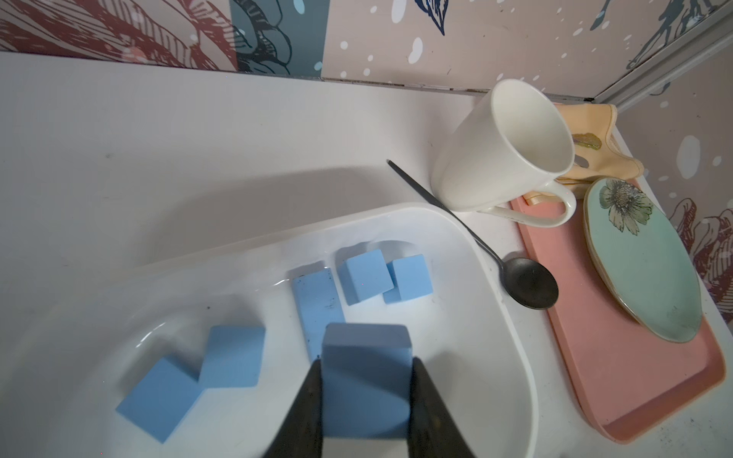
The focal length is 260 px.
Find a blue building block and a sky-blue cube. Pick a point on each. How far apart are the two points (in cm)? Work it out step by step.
Blue building block: pixel (367, 352), depth ~ 8.0 cm
Sky-blue cube: pixel (408, 269), depth ~ 19.9 cm
Difference across the image ~ 3.3 cm
Depth difference = 19.9 - 8.0 = 11.9 cm
Distance = sqrt(difference across the image**2 + depth difference**2) = sqrt(3.3**2 + 11.9**2) = 12.3 cm
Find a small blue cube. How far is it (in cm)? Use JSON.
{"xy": [365, 277], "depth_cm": 18.6}
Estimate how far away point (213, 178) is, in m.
0.204
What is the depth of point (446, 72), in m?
0.352
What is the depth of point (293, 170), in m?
0.229
